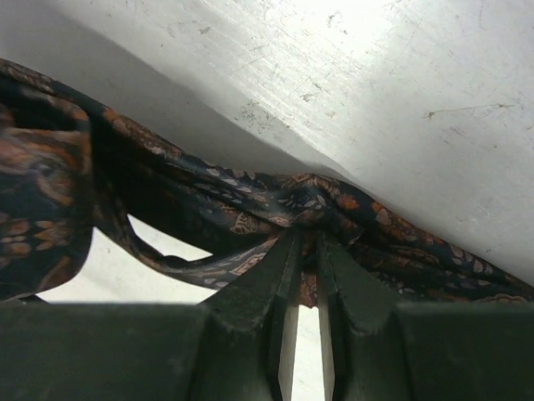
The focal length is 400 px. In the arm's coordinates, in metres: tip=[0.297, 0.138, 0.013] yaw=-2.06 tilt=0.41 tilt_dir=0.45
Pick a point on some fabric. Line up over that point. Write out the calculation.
Fabric: at (48, 165)
Where the gripper would land: (308, 237)
Offset right in the image ≈ -0.054 m
Offset up in the image ≈ 0.047 m
Image right, in the arm's axes = (cos(yaw), sin(yaw)) = (cos(-2.06), sin(-2.06)) = (-0.470, -0.883)
Image up, in the arm's axes = (-sin(yaw), cos(yaw)) = (0.883, -0.470)
Move = offset right × image right + offset up × image up = -0.054 × (-0.470, -0.883) + 0.047 × (0.883, -0.470) = (0.067, 0.026) m
Target = tip + move = (0.297, 0.138) + (0.067, 0.026) = (0.364, 0.164) m
Distance to move = √(0.067² + 0.026²) = 0.072 m
Lined up already (within 0.02 m)? 0.072 ≥ 0.02, so no
